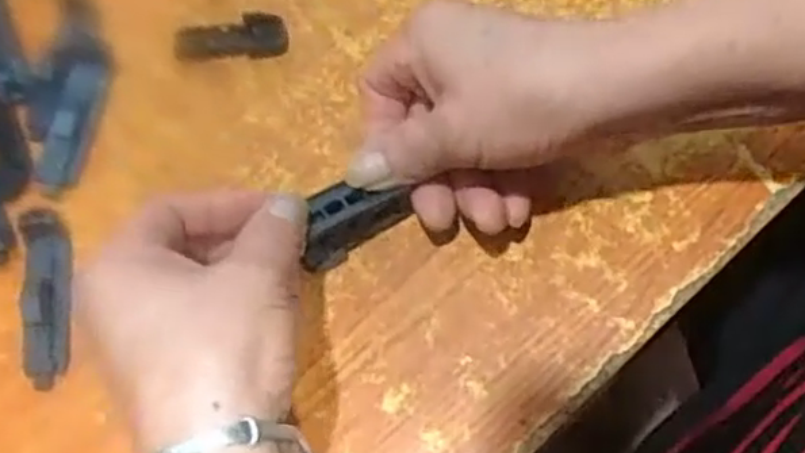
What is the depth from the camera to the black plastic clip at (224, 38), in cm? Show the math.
Edges: (174, 38), (289, 34)
Physical size across the view ≈ 5.4 cm
Size in pixels = √((289 - 174)² + (38 - 34)²) = 115 px
Focal length ≈ 890 px
Distance = focal length × physical size / size in pixels = 890 × 5.4 / 115 = 41.8 cm
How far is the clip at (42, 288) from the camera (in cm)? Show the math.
Edges: (45, 210), (47, 389)
Physical size across the view ≈ 7.6 cm
Size in pixels = √((47 - 45)² + (389 - 210)²) = 179 px
Distance = focal length × physical size / size in pixels = 890 × 7.6 / 179 = 37.8 cm
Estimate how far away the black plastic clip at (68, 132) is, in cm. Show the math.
Edges: (85, 53), (43, 190)
Physical size across the view ≈ 6.5 cm
Size in pixels = √((85 - 43)² + (190 - 53)²) = 143 px
Distance = focal length × physical size / size in pixels = 890 × 6.5 / 143 = 40.5 cm
